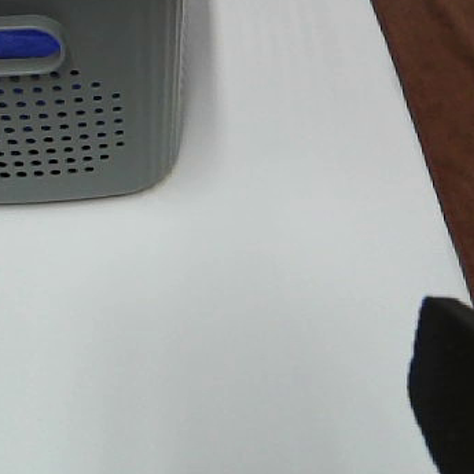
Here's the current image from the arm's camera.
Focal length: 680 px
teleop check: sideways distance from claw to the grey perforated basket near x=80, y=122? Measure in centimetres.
Left 5.2 centimetres

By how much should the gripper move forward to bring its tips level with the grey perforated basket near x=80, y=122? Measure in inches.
Approx. 10.7 inches

